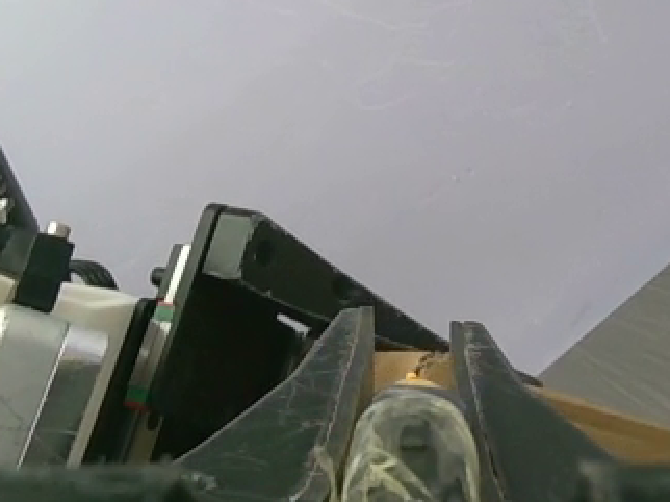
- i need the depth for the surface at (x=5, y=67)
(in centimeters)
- Looks like 66.2 centimeters.
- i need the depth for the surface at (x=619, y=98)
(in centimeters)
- Looks like 76.5 centimeters.
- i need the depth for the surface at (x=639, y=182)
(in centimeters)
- Looks like 78.2 centimeters.
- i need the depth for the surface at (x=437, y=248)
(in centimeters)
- Looks like 75.1 centimeters.
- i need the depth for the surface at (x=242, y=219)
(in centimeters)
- Looks like 23.3 centimeters.
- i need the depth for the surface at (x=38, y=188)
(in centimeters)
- Looks like 67.9 centimeters.
